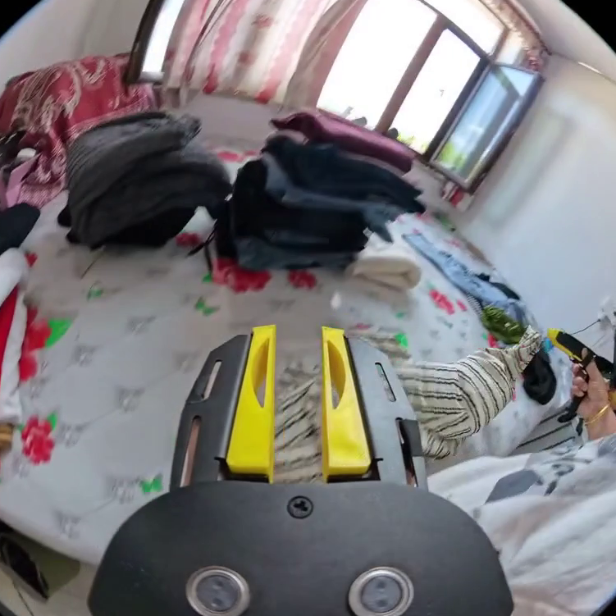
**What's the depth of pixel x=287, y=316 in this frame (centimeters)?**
About 52.0 cm

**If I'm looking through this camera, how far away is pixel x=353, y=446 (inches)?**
About 2.5 in

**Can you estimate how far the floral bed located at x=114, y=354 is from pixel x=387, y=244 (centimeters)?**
About 81.2 cm

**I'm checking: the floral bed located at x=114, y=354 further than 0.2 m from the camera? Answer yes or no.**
Yes

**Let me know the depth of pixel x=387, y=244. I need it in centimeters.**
About 75.6 cm

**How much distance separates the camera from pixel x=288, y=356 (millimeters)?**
About 448 mm

